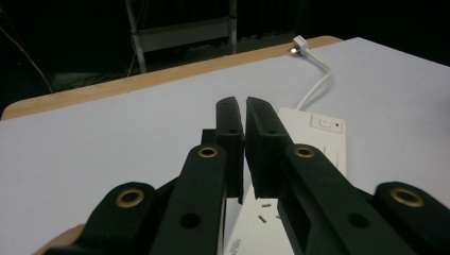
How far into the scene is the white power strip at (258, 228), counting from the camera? 0.189 m
